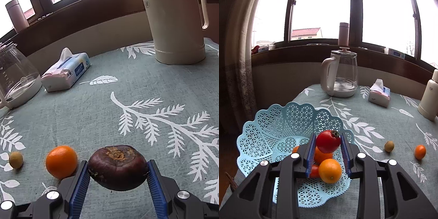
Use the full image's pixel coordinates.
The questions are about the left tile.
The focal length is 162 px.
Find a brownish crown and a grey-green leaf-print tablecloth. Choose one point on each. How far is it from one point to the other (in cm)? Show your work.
Brownish crown: pixel (117, 155), depth ~ 11.4 cm
Grey-green leaf-print tablecloth: pixel (172, 80), depth ~ 26.9 cm
Gap across the image ~ 13.7 cm
Depth gap = 26.9 - 11.4 = 15.5 cm
Distance = sqrt(gap across the image**2 + depth gap**2) = sqrt(13.7**2 + 15.5**2) = 20.7 cm
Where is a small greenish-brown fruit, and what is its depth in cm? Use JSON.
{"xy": [15, 158], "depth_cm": 21.7}
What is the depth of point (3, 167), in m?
0.24
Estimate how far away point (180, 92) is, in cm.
24.0
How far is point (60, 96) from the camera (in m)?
0.36
